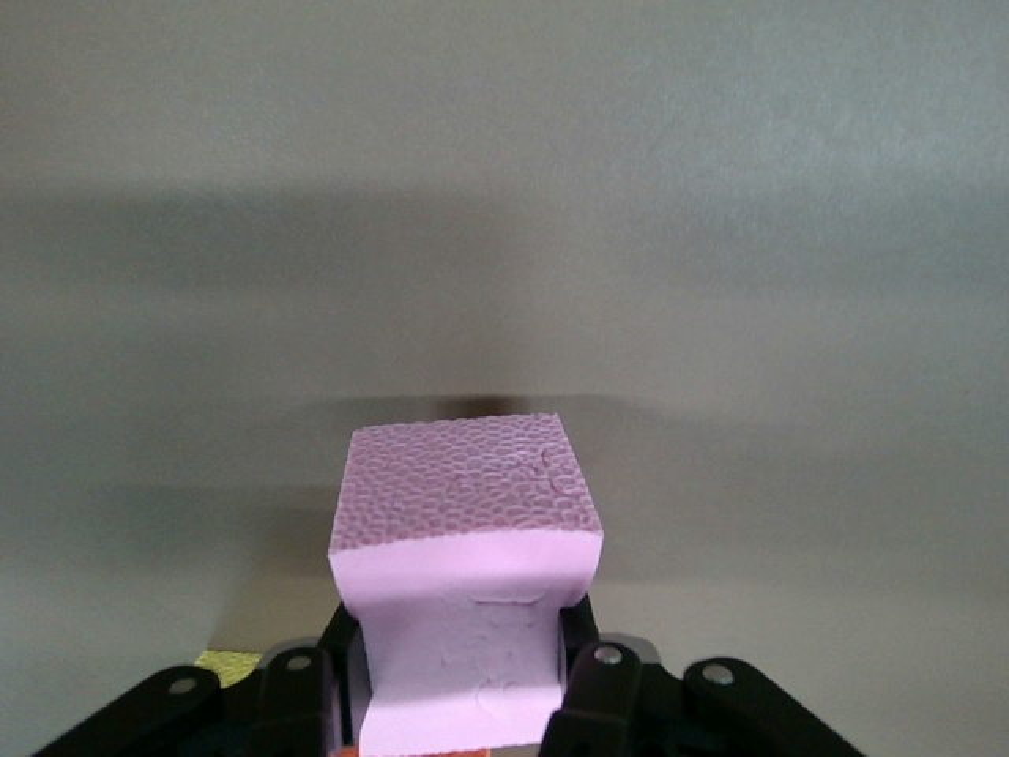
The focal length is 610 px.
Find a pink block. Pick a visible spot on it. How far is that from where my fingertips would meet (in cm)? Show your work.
Where the fingertips would meet: at (468, 603), depth ≈ 16.4 cm
Pink block: at (467, 532), depth ≈ 12.7 cm
Forward = object depth - fingertip depth = 12.7 - 16.4 = -3.7 cm
Right of the fingertips ≈ 0.2 cm
Down from the fingertips ≈ -2.8 cm
Straight-line distance = √(forward² + right² + down²) = √((-3.7)² + 0.2² + (-2.8)²) = 4.6 cm
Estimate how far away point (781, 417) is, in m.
0.208
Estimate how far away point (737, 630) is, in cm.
23.4
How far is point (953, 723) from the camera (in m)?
0.243
